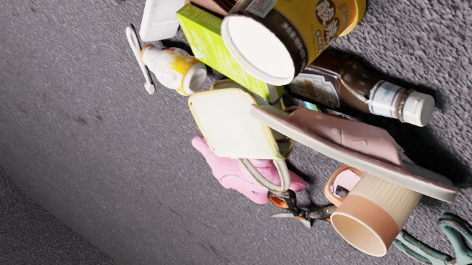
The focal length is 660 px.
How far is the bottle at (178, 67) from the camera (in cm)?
101.6
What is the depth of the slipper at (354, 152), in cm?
79.5
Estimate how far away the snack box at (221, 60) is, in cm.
82.8
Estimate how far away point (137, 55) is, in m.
1.14
